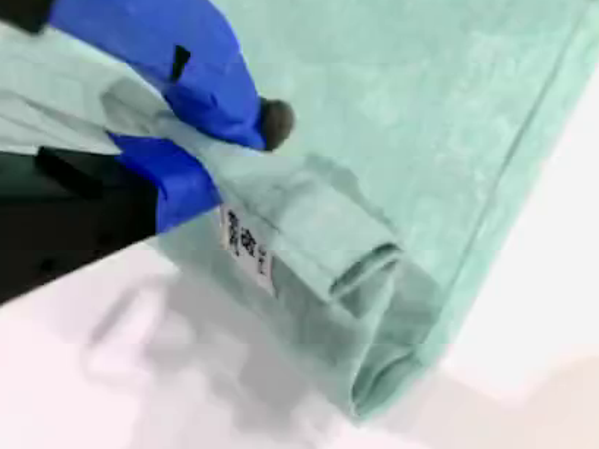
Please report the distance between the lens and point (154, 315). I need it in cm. about 17.3 cm
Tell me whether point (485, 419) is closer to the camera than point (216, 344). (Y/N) Y
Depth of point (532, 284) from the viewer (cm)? about 12.0 cm
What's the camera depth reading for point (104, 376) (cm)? about 18.4 cm
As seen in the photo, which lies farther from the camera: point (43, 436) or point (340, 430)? point (43, 436)
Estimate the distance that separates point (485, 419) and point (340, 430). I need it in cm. about 3.3 cm
